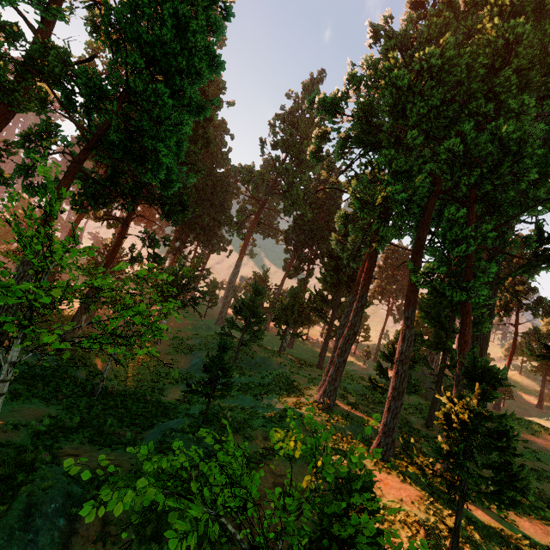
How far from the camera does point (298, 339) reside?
55.7 m

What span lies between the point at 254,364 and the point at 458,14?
31.5 metres

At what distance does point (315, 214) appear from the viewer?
47.2 metres

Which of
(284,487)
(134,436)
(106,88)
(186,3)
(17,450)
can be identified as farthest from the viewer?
(106,88)

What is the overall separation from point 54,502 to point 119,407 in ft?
28.0

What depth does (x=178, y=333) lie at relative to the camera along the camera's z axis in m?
35.7

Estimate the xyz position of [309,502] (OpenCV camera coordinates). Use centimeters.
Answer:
(44, 290, 351)

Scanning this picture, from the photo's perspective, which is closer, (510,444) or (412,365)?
(510,444)

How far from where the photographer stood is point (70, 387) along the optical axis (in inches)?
586

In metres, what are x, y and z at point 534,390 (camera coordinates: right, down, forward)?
(47.96, 21.40, 50.91)

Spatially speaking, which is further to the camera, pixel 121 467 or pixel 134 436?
pixel 134 436

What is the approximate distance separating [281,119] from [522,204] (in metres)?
36.1

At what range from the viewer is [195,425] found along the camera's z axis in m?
11.3

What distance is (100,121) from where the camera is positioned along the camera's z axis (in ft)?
57.7

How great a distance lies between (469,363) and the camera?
30.5 ft

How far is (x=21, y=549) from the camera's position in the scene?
222 inches

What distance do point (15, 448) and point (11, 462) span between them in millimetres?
1395

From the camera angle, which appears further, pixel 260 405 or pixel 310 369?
pixel 310 369

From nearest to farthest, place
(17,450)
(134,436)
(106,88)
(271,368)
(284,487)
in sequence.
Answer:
(17,450), (284,487), (134,436), (106,88), (271,368)

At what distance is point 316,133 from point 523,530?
76.5ft

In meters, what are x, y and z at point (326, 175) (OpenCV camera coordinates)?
(3.91, -7.47, 20.69)

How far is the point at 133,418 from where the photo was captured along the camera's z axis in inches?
521

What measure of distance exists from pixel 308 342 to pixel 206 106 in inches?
1907
